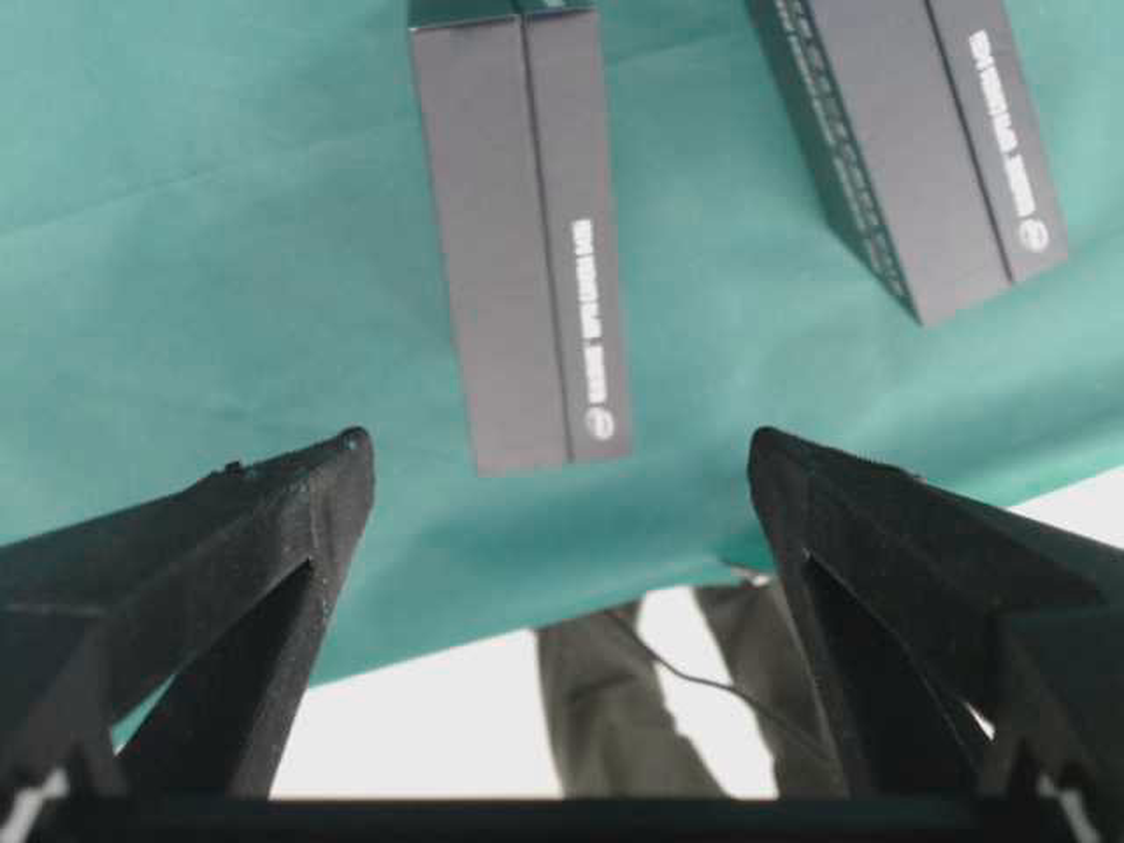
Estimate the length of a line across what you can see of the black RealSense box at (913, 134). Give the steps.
Actual size: about 8.2 cm
Edges: (813, 173), (1027, 92)
Apparent size = sqrt((1027 - 813)^2 + (173 - 92)^2) = 229 px
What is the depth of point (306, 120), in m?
0.39
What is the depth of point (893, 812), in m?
0.09
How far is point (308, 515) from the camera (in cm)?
13.7
